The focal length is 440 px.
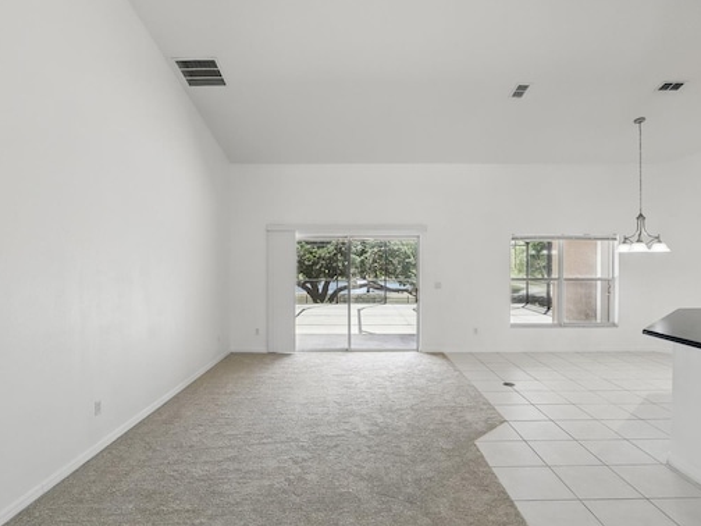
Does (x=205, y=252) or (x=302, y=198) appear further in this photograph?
(x=302, y=198)

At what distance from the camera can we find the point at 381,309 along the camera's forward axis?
7.11 m

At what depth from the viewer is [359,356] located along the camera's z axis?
6464mm

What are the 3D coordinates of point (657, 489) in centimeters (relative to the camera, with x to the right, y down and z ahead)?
(188, 139, 273)

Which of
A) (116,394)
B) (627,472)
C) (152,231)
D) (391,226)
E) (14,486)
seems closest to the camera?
(14,486)

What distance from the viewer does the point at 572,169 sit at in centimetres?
680

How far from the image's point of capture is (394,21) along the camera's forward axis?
12.8ft

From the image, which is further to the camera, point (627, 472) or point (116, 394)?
point (116, 394)

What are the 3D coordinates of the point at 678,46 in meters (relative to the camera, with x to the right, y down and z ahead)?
(3.08, -2.04, 4.10)

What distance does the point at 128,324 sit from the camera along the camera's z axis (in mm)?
3700

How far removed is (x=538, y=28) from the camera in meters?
3.95

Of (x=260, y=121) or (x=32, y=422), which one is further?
(x=260, y=121)

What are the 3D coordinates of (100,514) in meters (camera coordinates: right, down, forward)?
(-1.37, 1.37, 2.44)

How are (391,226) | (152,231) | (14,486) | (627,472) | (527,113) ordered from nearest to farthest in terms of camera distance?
(14,486) < (627,472) < (152,231) < (527,113) < (391,226)

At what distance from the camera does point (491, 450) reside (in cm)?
329

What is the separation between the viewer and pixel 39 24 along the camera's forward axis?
264cm

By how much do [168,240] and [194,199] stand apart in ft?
2.93

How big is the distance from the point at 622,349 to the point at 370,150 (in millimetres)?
4985

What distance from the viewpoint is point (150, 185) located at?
4080 millimetres

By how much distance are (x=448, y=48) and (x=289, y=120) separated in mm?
2209

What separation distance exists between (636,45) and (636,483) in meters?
3.78

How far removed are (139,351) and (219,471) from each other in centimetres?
149

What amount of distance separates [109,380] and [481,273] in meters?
5.23
